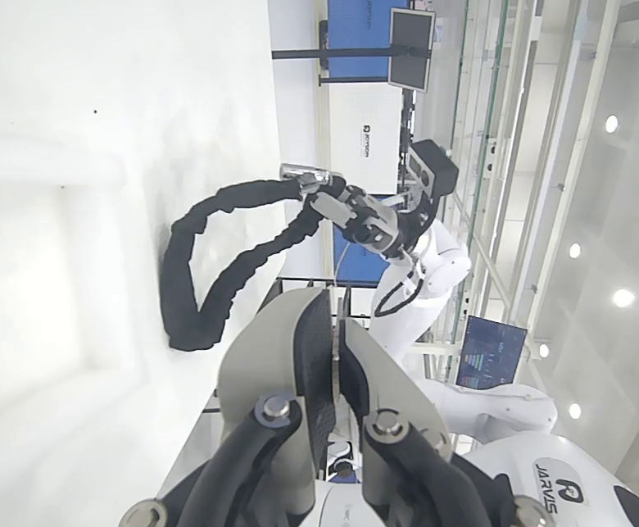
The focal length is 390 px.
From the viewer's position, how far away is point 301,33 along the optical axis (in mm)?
4100

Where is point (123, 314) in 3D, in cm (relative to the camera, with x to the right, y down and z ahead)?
(-13.3, 3.4, 26.5)

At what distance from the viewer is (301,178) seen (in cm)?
45.4

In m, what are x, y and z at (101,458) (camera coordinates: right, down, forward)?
(-0.178, 0.158, 0.301)

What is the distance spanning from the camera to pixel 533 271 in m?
5.190

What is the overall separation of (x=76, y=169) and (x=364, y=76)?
4.786m

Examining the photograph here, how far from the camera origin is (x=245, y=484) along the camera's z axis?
0.074 metres

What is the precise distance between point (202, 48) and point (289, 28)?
147.98 inches

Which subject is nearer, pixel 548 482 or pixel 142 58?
pixel 142 58

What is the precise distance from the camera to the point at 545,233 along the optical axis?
4.985 meters

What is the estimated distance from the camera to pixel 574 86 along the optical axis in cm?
436.7

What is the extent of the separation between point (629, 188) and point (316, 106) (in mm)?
3639

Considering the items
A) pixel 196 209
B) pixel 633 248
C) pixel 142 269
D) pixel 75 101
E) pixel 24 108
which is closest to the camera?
pixel 24 108

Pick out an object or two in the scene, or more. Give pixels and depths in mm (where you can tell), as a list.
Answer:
- lock (202, 279)
- key (335, 347): 126 mm

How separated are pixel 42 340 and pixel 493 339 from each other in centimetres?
426.2

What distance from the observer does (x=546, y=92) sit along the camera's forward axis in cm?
483.2

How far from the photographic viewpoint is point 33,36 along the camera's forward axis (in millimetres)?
251

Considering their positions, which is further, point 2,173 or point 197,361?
point 197,361
